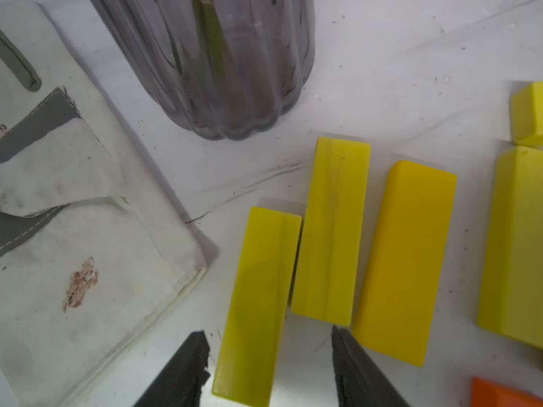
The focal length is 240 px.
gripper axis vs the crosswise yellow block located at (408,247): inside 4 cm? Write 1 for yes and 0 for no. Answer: 0
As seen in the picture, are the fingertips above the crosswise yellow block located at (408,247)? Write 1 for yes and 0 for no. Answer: 0
